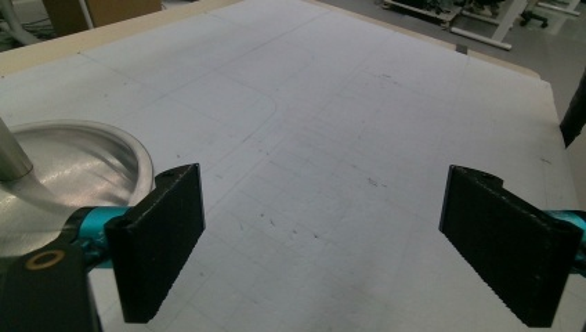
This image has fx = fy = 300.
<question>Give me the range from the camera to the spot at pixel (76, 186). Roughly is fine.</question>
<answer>About 20 cm.</answer>
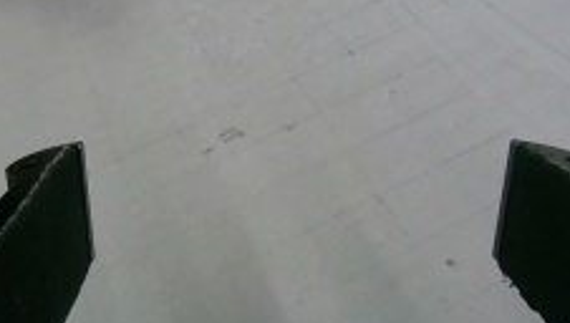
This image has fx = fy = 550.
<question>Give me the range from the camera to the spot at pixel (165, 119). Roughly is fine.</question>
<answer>About 20 cm.</answer>
